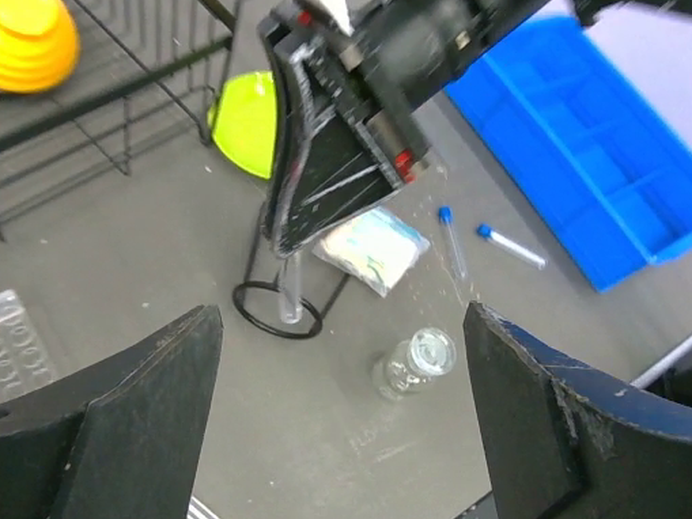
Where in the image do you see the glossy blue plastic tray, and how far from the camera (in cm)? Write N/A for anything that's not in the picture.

(x=534, y=113), 60.8 centimeters

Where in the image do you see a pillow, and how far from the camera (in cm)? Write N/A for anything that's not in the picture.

N/A

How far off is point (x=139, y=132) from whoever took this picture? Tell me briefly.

The depth is 54.1 centimeters.

